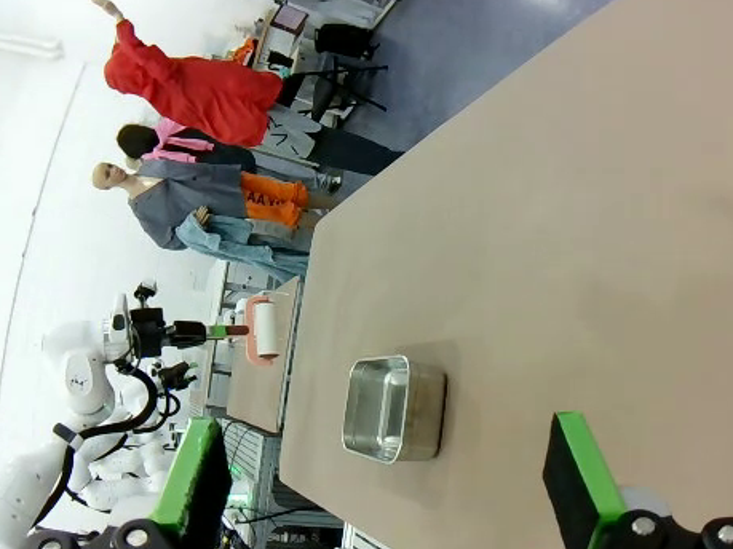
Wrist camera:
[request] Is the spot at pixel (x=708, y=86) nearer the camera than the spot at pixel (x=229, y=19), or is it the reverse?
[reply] spot at pixel (x=708, y=86)
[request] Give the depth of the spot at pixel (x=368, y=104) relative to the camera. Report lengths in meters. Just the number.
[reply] 3.89
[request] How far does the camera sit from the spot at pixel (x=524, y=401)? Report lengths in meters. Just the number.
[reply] 0.52
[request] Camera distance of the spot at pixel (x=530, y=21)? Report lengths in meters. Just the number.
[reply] 2.22
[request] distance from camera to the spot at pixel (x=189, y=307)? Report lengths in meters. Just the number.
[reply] 4.82
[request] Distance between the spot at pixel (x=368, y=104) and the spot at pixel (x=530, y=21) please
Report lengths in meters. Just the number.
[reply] 1.80
